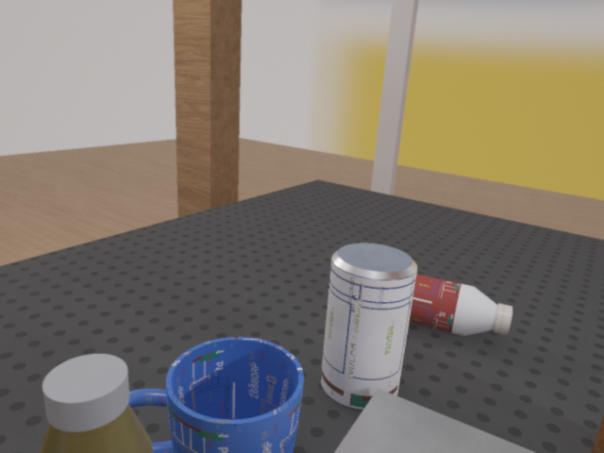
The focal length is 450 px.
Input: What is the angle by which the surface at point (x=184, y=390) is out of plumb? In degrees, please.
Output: 3
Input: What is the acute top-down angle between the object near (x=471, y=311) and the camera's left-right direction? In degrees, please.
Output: 23
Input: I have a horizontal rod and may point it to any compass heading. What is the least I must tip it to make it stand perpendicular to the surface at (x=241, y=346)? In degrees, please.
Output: 1
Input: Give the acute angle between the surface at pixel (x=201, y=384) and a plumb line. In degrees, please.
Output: 4
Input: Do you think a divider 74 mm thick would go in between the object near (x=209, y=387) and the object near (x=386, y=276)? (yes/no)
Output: No.
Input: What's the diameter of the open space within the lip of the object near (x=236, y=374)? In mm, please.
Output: 79
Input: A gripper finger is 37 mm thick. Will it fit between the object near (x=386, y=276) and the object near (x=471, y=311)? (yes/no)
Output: Yes.
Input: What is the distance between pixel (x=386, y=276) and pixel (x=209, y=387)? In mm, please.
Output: 149
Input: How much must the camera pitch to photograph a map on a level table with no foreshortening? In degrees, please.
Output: 71
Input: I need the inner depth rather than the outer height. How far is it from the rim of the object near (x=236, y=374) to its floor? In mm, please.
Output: 69
